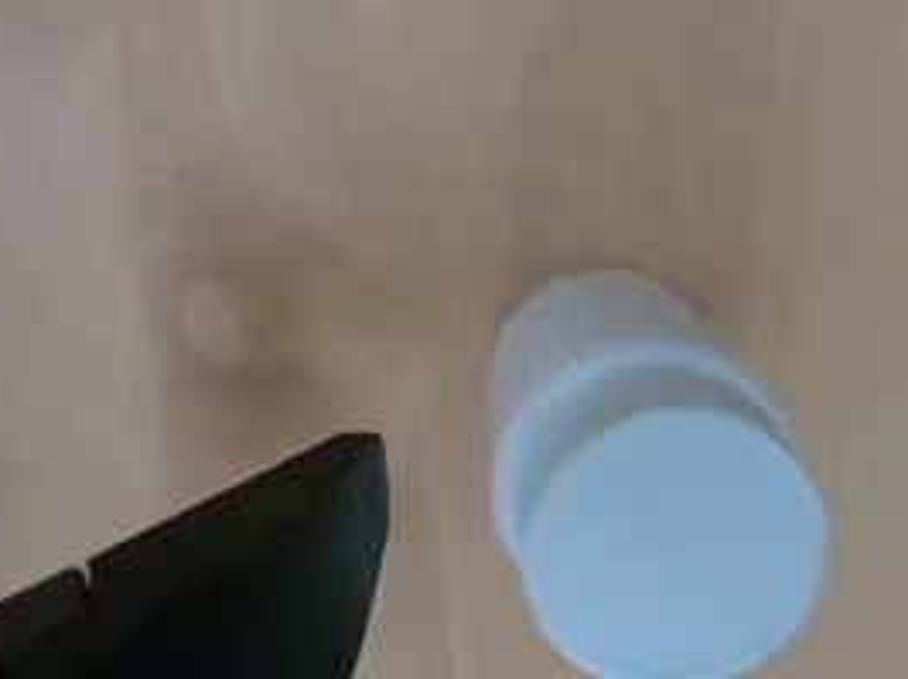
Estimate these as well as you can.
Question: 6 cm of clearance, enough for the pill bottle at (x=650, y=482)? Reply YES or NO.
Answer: YES.

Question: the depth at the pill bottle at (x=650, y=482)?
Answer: ~5.4 in.

